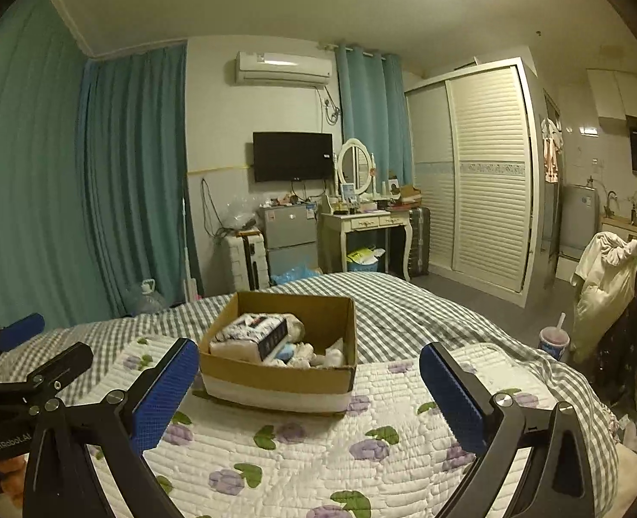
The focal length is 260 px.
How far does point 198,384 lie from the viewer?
0.38 m

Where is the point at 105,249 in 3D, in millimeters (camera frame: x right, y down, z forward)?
(-1727, -83, 1644)

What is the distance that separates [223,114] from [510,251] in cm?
264.0

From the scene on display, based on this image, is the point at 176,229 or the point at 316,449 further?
the point at 176,229

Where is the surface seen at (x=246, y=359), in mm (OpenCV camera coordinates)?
(-97, 134, 328)

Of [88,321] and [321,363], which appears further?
[88,321]

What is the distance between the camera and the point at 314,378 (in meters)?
0.31

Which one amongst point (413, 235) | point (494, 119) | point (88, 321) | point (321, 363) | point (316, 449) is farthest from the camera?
point (413, 235)

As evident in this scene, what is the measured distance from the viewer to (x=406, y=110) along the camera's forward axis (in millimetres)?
2489

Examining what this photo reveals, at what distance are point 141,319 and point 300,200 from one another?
173.8 cm

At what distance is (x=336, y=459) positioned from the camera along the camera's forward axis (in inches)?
9.93

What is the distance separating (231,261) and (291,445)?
1.61m

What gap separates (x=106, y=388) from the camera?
0.33 metres

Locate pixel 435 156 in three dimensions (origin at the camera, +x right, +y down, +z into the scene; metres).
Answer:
(1.191, -1.038, 2.369)

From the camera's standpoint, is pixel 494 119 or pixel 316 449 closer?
pixel 316 449

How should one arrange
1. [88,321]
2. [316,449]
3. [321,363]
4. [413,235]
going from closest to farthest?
[316,449]
[321,363]
[88,321]
[413,235]

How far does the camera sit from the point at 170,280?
2.03m

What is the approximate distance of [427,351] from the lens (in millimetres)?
101

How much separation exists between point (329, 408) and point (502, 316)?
6.214 ft

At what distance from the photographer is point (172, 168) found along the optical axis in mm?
1848

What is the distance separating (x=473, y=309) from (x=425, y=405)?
1.81 meters

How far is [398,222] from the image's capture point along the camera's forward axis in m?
2.27

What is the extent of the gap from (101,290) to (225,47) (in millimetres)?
2370
